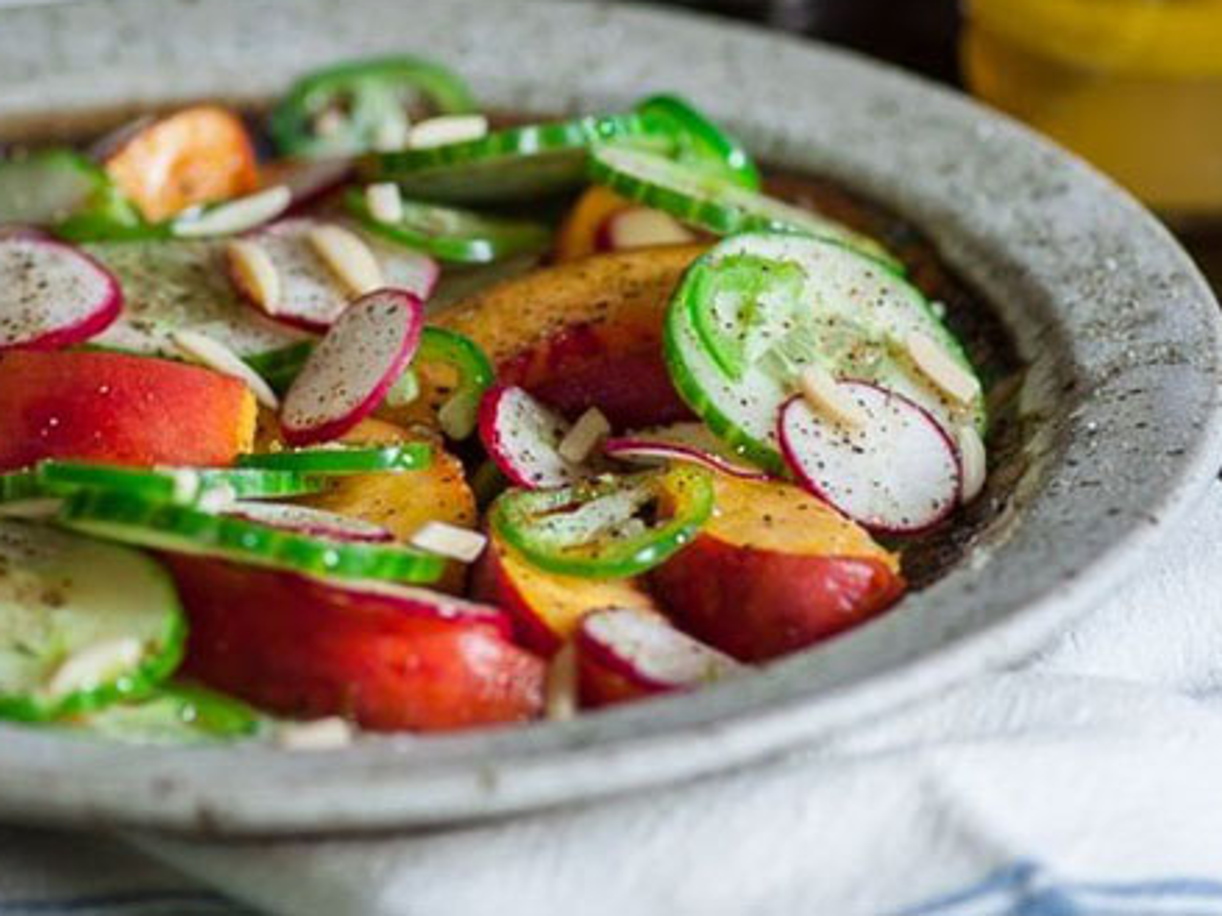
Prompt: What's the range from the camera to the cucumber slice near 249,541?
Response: approx. 55.2 cm

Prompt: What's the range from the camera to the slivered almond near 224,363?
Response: approx. 61.5 cm

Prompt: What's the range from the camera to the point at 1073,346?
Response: approx. 62.8 cm

